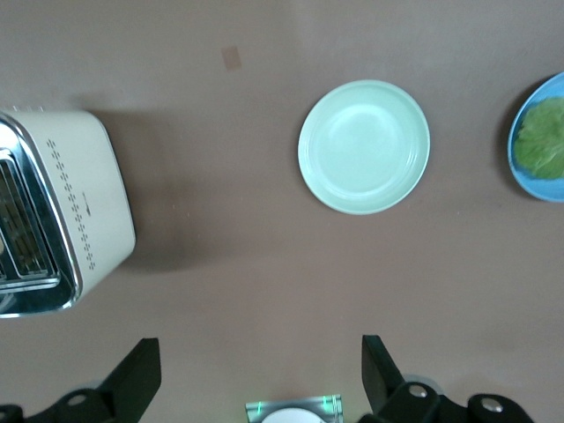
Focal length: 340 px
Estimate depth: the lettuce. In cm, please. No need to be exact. 50 cm
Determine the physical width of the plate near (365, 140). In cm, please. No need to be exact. 20 cm
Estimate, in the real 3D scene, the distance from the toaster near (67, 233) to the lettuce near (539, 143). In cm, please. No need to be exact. 65 cm
